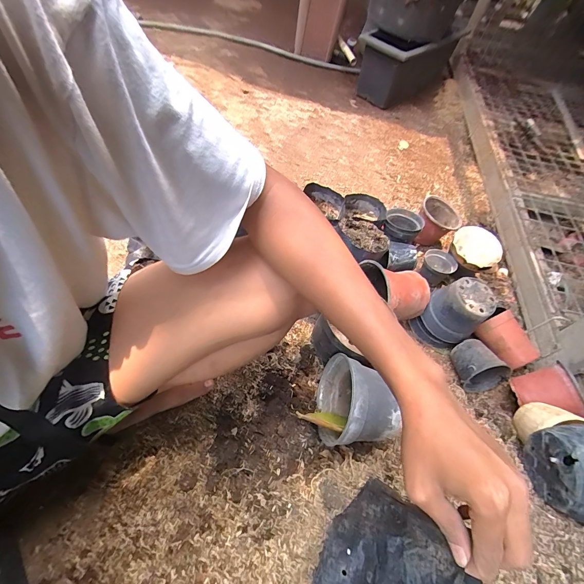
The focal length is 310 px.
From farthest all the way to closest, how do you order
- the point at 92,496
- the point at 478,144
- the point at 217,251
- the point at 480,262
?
the point at 478,144, the point at 480,262, the point at 92,496, the point at 217,251

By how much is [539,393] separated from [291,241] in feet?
1.858

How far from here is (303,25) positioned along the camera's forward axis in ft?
6.829

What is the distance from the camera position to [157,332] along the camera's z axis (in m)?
0.332

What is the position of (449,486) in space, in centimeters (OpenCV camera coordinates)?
(10.8, 13.4, 21.2)

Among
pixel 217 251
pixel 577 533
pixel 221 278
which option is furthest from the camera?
pixel 577 533

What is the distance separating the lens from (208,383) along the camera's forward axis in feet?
1.794

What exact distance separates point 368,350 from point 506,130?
1168mm

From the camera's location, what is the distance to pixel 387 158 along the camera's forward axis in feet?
3.712

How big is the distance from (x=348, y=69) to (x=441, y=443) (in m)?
1.771

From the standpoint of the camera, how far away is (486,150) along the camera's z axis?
39.83 inches

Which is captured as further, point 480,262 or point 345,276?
point 480,262

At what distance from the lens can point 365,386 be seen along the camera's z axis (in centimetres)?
43.6

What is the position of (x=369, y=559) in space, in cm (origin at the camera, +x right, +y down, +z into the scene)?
(6.7, 23.2, 26.8)

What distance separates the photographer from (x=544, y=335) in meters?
0.658

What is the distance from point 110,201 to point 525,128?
1.224 meters

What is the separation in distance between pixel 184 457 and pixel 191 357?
0.237 meters

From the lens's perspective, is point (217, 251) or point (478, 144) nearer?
point (217, 251)

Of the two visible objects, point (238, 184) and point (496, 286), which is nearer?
point (238, 184)

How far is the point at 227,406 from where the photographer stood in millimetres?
528

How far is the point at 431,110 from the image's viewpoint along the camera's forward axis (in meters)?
1.392

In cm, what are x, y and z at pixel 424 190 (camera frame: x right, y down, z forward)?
(43.2, -33.0, 100.5)

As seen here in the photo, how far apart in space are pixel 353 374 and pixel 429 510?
220 mm
